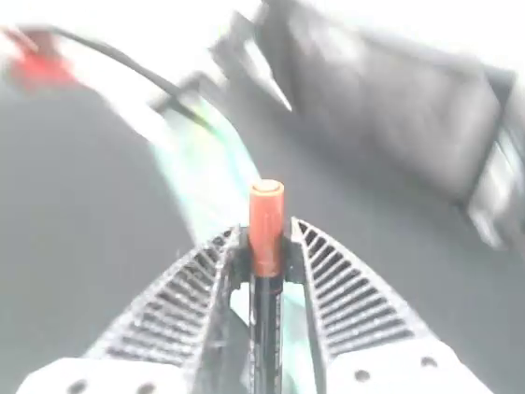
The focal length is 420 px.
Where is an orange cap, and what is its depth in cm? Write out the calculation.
Pixel: (266, 217)
Opposite edges: (266, 179), (266, 276)
Size in pixels = 276 - 179 = 97 px
Physical size ~ 2.9 cm
Depth = focal length * physical size / size in pixels = 420 * 2.9 / 97 = 12.6 cm
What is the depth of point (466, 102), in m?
0.58
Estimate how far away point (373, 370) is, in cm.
7.5
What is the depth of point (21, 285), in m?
0.37
